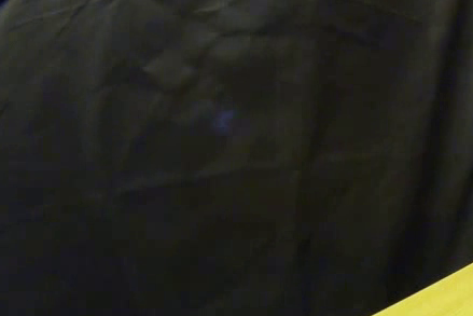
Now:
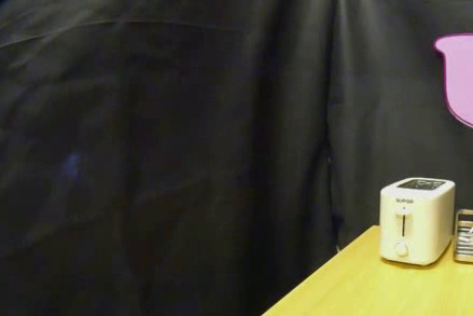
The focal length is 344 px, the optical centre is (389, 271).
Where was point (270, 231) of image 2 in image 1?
[428, 219]
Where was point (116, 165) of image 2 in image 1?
[303, 124]
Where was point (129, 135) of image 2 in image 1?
[320, 98]
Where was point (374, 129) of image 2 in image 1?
out of view
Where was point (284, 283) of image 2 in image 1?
[427, 271]
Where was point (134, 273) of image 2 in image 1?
[296, 228]
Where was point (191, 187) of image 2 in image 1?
[369, 160]
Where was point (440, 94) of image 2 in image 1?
out of view
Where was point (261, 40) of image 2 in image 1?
[447, 35]
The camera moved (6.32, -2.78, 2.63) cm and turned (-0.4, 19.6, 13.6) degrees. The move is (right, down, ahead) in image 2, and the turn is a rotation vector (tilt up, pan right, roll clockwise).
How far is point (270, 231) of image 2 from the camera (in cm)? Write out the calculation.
Match in image 1: (428, 219)
Lens distortion: too large to triangulate
Depth ≈ 81.6 cm
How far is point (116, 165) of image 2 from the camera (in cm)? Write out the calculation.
Match in image 1: (303, 124)
Lens distortion: too large to triangulate
Depth ≈ 37.1 cm
